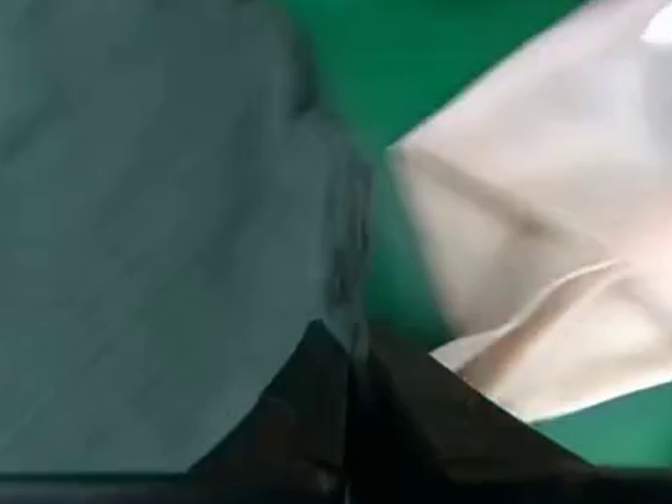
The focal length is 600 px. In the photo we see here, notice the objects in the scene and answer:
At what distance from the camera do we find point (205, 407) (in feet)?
0.579

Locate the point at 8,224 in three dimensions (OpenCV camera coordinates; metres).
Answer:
(-0.104, -0.009, 0.180)

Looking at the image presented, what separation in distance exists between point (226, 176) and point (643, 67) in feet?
0.398

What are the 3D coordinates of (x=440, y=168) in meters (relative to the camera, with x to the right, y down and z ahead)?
(0.029, -0.024, 0.175)

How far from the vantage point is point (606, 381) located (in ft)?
0.551

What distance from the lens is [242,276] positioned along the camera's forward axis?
179mm

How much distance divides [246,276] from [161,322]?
0.098 feet

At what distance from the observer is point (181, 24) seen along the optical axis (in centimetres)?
18.1

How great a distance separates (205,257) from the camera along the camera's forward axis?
7.06 inches

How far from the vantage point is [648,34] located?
17.1 cm

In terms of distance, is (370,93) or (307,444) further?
(370,93)

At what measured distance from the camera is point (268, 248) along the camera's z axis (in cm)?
17.9

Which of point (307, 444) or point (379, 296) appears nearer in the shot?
point (307, 444)

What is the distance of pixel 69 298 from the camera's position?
0.179 m

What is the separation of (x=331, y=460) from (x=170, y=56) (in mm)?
155

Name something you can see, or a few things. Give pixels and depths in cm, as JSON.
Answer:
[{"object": "white cloth bag", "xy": [582, 239], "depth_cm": 16.7}]
